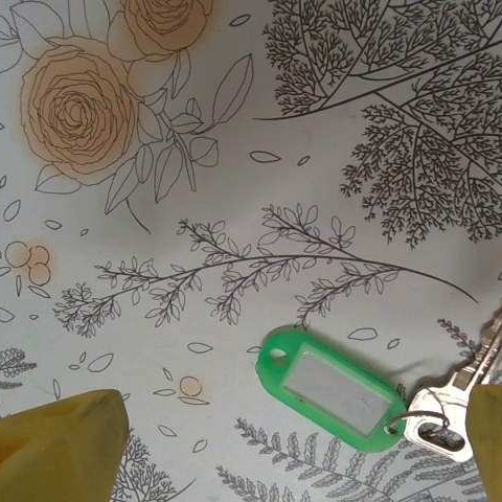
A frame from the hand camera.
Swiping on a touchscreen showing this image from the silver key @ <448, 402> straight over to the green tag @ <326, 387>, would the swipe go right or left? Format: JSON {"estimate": "left"}
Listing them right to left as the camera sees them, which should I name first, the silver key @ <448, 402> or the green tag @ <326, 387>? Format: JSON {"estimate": "the silver key"}
